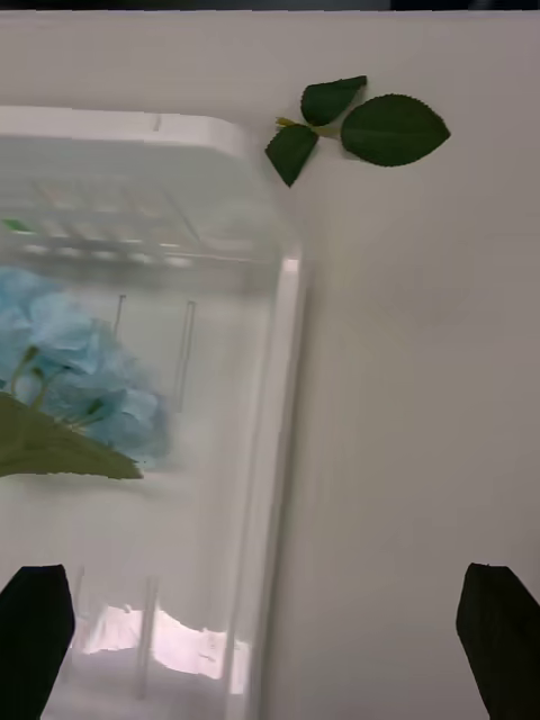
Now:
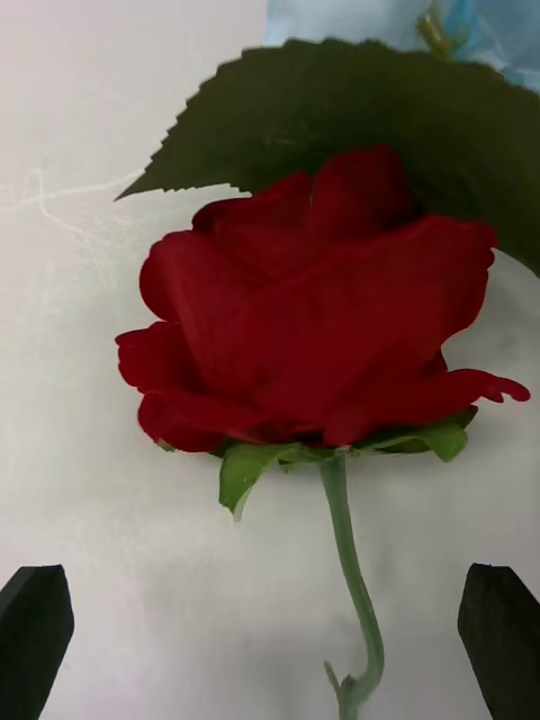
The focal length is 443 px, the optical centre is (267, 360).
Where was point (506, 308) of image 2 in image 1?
out of view
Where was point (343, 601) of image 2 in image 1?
out of view
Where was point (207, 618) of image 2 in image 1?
out of view
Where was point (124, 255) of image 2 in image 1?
out of view
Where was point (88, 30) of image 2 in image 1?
out of view
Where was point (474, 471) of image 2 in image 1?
out of view
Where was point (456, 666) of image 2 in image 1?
out of view
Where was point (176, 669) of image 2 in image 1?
out of view
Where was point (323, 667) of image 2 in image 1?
out of view
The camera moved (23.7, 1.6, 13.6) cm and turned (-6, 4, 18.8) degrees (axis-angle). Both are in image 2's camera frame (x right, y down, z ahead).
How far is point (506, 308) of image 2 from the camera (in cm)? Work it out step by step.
Same point in image 1: out of view, so can't triangulate
Depth by eye ~ 14.7 cm
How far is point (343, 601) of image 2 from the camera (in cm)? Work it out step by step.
Same point in image 1: out of view, so can't triangulate
Depth by eye ~ 15.1 cm
